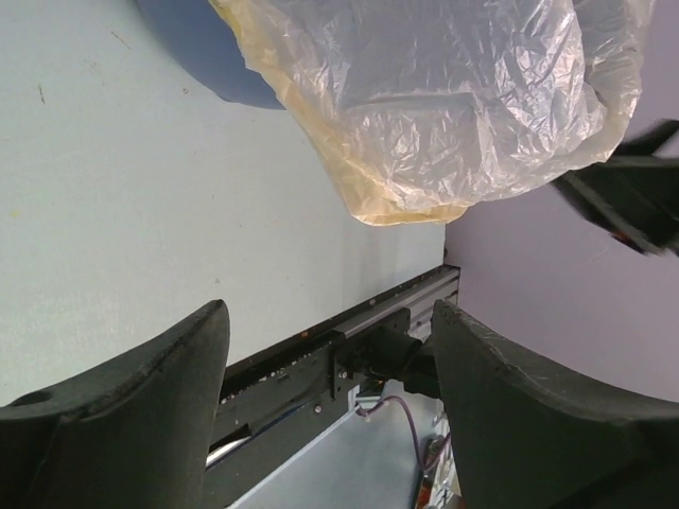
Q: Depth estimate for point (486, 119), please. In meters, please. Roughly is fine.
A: 0.18 m
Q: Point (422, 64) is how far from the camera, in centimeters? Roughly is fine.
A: 17 cm
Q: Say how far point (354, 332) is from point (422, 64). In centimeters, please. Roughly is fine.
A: 46 cm
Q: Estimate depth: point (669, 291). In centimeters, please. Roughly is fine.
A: 69 cm
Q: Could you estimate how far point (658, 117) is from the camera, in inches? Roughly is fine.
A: 26 in
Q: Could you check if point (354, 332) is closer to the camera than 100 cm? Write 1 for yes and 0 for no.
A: 1
